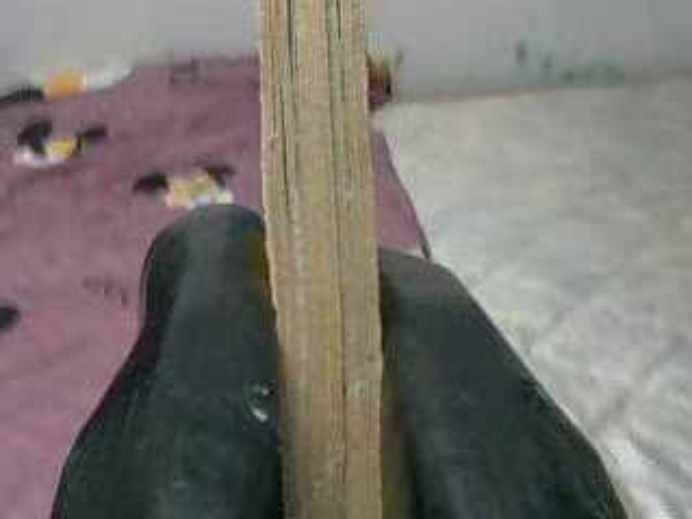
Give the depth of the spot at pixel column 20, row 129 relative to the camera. Roughly 46.2 in.
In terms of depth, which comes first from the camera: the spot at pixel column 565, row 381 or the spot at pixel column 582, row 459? The spot at pixel column 582, row 459.
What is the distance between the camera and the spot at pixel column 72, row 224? Roughly 37.9 in.
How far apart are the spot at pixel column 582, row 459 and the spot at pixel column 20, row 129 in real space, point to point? Roughly 47.9 in.
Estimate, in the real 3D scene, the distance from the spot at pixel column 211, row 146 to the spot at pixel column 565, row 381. Roughly 22.9 in.
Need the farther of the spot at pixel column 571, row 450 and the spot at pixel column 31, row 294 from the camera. The spot at pixel column 31, row 294.
